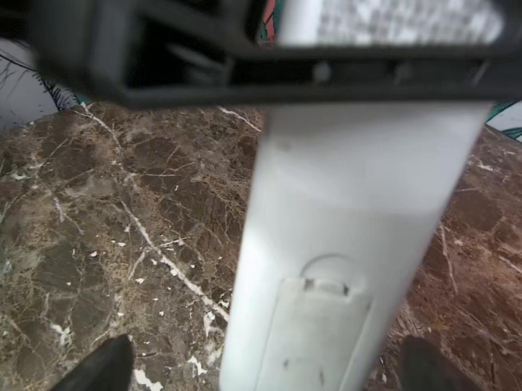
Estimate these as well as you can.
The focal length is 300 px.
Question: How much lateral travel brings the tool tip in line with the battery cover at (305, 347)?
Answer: 1.3 cm to the right

